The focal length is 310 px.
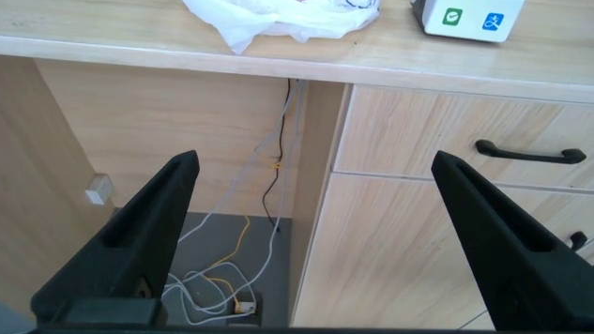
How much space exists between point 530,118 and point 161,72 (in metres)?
0.84

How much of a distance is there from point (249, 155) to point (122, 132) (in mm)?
414

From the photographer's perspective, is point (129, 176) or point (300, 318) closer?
point (300, 318)

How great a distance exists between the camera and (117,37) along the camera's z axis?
329 mm

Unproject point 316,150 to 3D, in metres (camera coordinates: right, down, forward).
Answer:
(0.034, -0.028, 0.565)

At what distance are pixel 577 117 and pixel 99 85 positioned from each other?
1056 millimetres

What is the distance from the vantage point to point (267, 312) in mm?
1081

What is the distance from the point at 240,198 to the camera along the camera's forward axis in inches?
49.15

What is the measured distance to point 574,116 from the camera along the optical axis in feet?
1.20

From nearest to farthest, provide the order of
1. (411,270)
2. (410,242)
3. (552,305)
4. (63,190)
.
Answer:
(552,305)
(410,242)
(411,270)
(63,190)

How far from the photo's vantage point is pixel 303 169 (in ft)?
2.75

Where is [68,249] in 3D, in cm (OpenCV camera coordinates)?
(-76.4, 27.5, 106.0)

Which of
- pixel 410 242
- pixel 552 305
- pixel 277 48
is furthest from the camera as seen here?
pixel 410 242

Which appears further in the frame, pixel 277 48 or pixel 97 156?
pixel 97 156

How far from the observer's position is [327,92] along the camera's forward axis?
0.48 meters

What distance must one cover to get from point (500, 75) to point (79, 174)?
121.5cm

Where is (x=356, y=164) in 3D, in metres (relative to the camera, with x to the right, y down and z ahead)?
(0.077, -0.003, 0.422)

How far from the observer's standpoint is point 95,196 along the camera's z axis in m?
1.14

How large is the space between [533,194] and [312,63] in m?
0.38

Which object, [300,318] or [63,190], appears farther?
[63,190]

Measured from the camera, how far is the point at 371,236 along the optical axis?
1.785 ft

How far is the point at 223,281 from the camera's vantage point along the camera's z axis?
1.08 meters

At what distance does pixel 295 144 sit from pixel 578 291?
3.192 ft
